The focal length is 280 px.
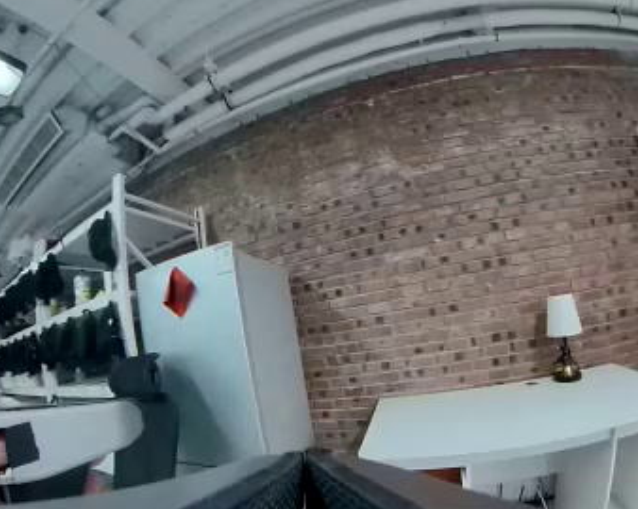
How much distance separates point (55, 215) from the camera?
207.3 centimetres

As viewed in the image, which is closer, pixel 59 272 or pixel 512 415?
pixel 512 415

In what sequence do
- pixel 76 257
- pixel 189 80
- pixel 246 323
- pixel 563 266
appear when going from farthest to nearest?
1. pixel 189 80
2. pixel 76 257
3. pixel 563 266
4. pixel 246 323

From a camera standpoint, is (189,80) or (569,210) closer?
(569,210)

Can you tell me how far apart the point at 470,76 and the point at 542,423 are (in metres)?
1.756

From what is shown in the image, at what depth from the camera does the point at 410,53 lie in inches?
55.21

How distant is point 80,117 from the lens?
59.03 inches

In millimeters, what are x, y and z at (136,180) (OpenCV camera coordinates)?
(-1446, -638, 2050)

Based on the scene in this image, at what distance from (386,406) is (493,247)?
0.923m

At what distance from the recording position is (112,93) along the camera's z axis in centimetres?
155.2

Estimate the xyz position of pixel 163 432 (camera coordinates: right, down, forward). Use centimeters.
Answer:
(-51.1, 56.7, 73.5)

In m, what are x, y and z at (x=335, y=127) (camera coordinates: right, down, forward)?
(0.094, -0.743, 1.620)

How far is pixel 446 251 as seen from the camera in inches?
52.77

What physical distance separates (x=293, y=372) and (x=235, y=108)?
1511mm

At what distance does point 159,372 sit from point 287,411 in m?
0.562

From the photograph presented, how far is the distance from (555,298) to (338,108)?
1515mm

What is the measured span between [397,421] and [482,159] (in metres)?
1.331

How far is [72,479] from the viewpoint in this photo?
1.776ft

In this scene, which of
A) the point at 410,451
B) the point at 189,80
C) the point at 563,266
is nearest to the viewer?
the point at 410,451

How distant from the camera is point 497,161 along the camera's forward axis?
1.337 meters

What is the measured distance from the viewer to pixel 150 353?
0.919 meters

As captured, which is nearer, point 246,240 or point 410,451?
point 410,451

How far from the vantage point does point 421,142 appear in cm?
146.4
